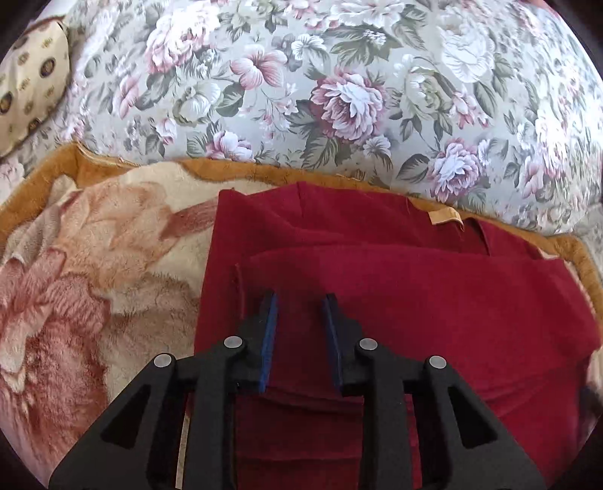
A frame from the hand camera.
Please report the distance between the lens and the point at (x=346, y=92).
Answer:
I'd say 208 mm.
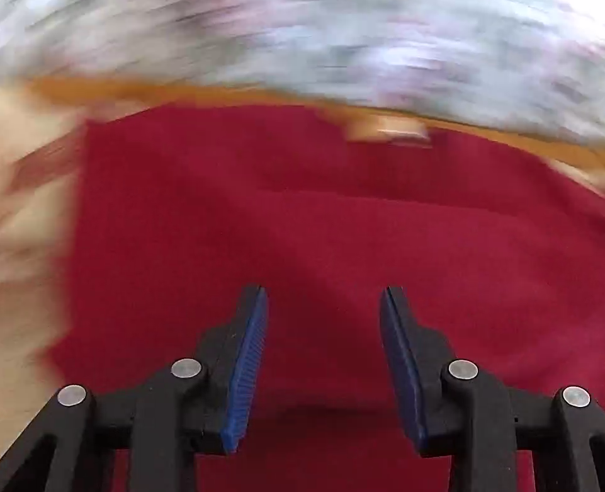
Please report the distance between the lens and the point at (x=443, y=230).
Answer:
I'd say 230 mm.
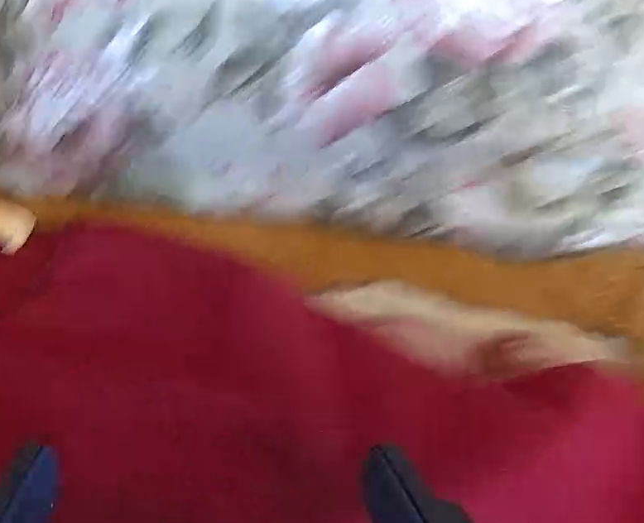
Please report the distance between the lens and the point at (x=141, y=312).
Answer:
I'd say 192 mm.
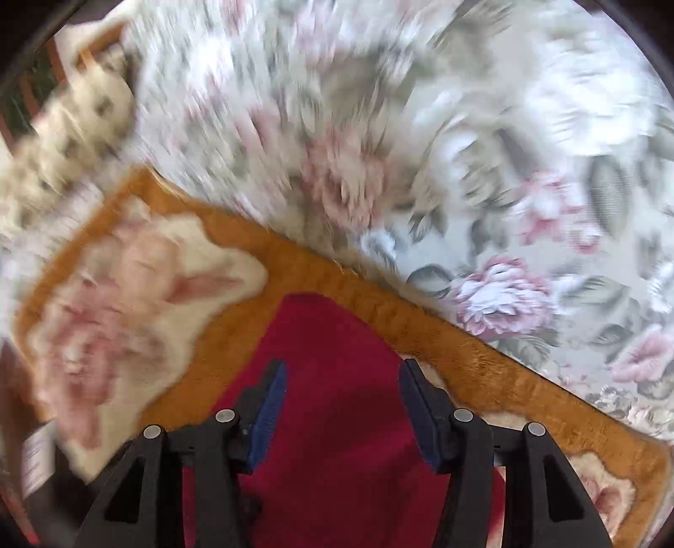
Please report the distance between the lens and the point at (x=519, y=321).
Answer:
I'd say 169 mm.
